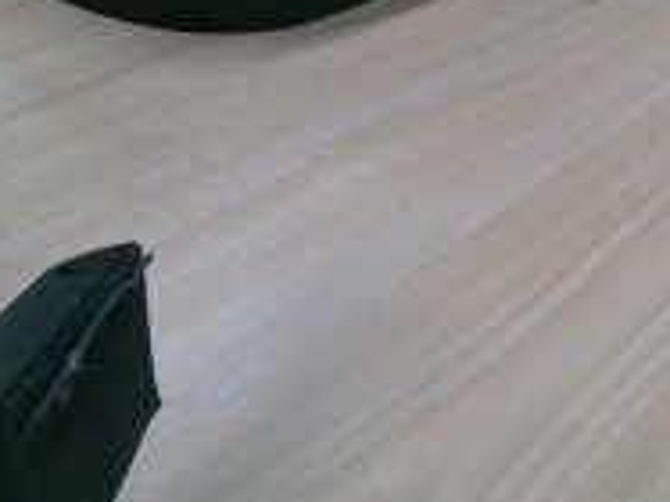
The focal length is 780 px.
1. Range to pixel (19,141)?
Pixel (19,141) sits about 17.5 centimeters away.
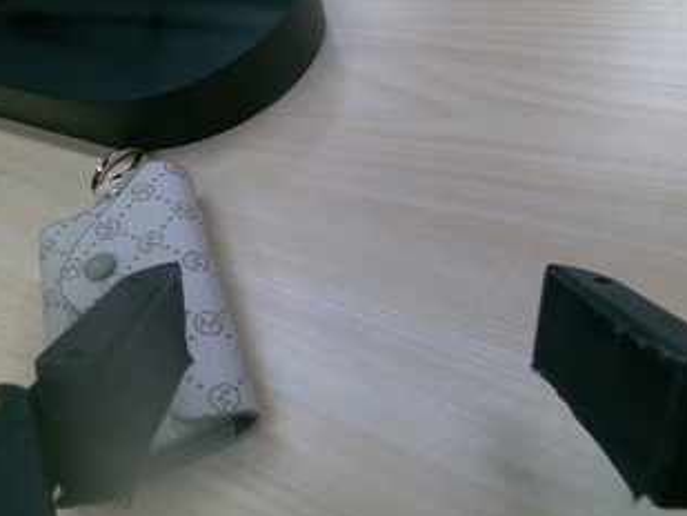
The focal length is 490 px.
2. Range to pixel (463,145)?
Pixel (463,145) sits about 19.2 centimeters away.
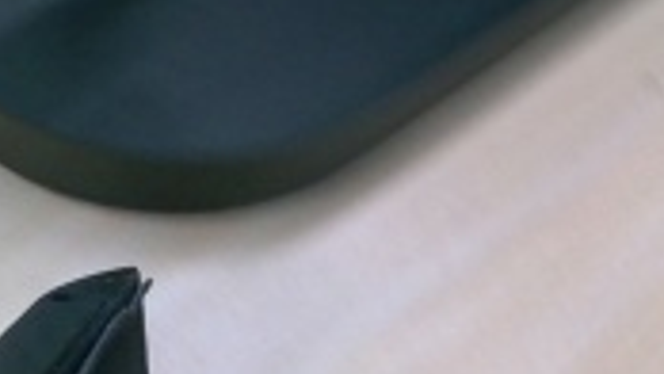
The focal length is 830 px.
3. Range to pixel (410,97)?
Pixel (410,97) sits about 20.9 centimeters away.
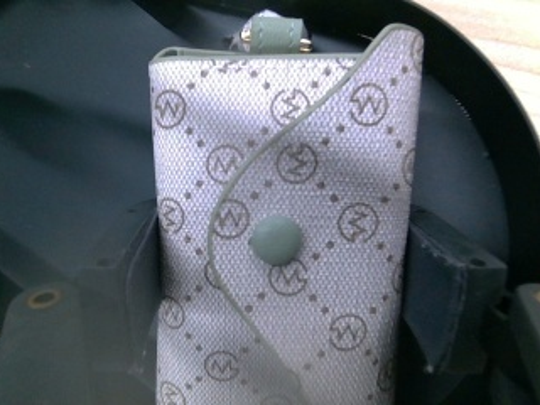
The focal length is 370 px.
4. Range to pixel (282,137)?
Pixel (282,137) sits about 7.2 centimeters away.
